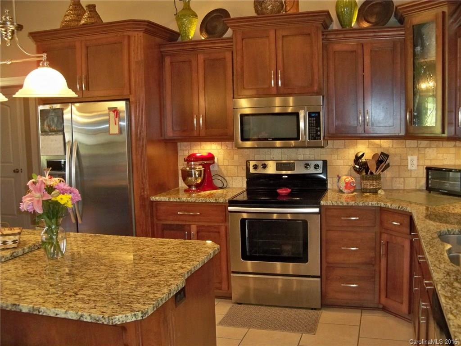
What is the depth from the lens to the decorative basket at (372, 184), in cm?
404.5
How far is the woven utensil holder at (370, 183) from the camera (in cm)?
404.5
